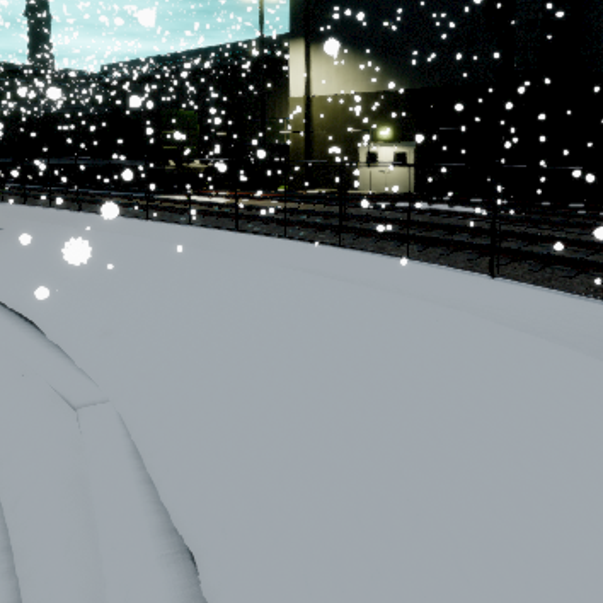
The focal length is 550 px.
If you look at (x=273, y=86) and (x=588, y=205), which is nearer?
(x=588, y=205)

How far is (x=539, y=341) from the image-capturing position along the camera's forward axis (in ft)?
22.8

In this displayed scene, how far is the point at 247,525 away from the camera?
3.67 meters

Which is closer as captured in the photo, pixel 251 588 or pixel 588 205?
pixel 251 588

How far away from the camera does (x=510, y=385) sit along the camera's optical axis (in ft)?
18.9

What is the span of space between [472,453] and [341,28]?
86.8 feet

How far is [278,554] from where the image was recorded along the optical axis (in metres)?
3.46

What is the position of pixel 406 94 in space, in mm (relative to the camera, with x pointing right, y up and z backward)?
(4975, 9994, -25336)

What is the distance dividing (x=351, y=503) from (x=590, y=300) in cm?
702

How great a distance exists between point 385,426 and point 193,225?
13.0m

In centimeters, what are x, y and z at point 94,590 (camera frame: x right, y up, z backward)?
(-113, -152, -315)

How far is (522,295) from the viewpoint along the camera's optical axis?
9557 millimetres

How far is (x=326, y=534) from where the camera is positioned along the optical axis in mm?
3638

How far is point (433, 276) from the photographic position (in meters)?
10.8

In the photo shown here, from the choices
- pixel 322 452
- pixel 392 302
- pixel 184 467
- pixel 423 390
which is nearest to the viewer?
pixel 184 467

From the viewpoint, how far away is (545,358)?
21.1 feet

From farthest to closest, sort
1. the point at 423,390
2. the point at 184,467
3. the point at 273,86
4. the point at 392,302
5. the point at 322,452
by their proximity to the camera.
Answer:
the point at 273,86
the point at 392,302
the point at 423,390
the point at 322,452
the point at 184,467

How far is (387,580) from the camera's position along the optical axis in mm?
3327

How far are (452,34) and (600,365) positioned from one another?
21.6 meters

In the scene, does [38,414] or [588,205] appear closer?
[38,414]

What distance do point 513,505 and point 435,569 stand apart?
0.88m

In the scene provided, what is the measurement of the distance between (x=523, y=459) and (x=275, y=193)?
69.3ft

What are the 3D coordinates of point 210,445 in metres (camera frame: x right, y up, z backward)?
(-0.75, -1.10, -4.53)
